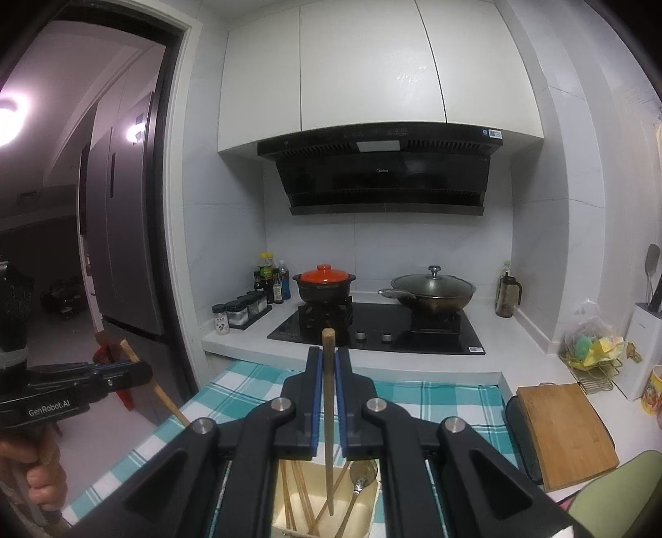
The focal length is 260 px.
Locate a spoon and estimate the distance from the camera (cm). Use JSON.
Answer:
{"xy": [359, 480], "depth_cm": 28.0}

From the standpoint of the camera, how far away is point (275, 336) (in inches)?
35.06

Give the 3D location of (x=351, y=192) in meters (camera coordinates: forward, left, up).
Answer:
(1.026, -0.105, 0.399)

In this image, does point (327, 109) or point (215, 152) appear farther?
point (215, 152)

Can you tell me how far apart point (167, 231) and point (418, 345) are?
911 mm

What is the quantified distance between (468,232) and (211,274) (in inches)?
44.38

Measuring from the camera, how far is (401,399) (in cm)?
60.7

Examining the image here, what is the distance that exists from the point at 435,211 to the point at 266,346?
903 mm

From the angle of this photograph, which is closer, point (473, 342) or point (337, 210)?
point (473, 342)

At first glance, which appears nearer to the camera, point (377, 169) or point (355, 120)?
point (355, 120)

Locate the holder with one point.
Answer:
[369,519]

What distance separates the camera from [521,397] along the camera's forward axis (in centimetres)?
42.9

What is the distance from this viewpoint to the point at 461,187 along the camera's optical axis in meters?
0.862

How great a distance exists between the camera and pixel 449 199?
93.1cm

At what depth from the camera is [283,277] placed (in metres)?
1.268

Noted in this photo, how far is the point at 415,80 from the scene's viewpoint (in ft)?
1.989

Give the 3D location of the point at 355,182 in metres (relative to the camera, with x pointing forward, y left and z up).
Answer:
(0.972, -0.117, 0.424)

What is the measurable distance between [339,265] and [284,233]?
332 millimetres

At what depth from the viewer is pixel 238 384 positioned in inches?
27.60
